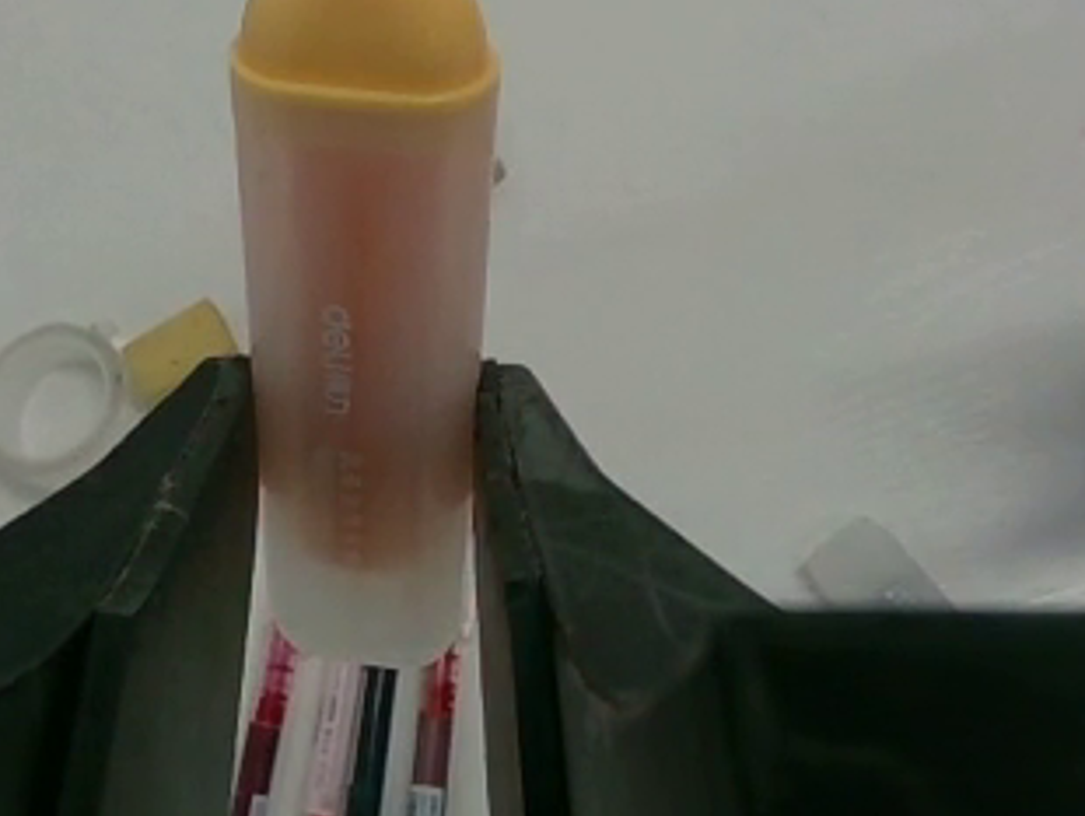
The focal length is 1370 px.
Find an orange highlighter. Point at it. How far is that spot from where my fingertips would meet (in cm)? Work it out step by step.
Where the fingertips would meet: at (362, 390), depth ≈ 14.9 cm
Orange highlighter: at (362, 54), depth ≈ 11.0 cm
Ahead = object depth - fingertip depth = 11.0 - 14.9 = -3.9 cm
Right of the fingertips ≈ 0.2 cm
Down from the fingertips ≈ -3.1 cm
Straight-line distance = √(ahead² + right² + down²) = √((-3.9)² + 0.2² + (-3.1)²) = 5.0 cm
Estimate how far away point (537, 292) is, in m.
0.414
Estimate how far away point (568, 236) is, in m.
0.419
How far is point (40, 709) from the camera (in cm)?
6.3
